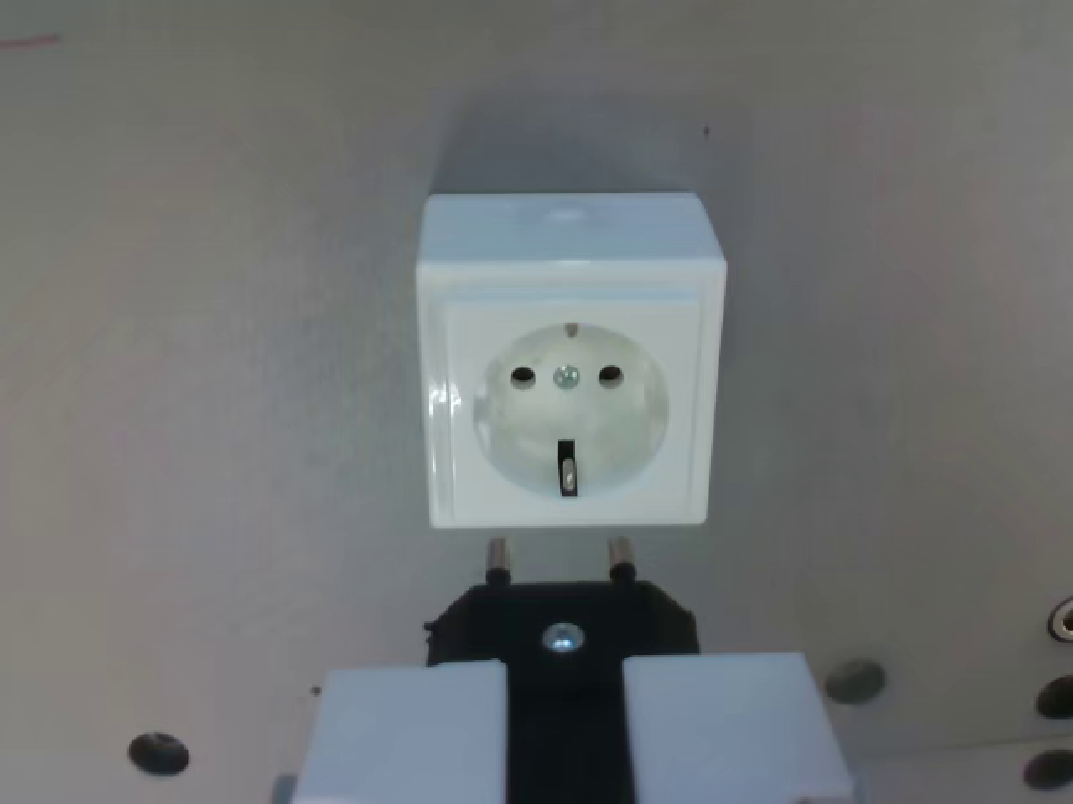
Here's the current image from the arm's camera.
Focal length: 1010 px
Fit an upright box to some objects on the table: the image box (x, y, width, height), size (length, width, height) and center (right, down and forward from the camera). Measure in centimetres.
1. white power socket: [417, 193, 309, 335]; [6.0, 5.9, 5.1]; [0.7, -1.2, 22.7] cm

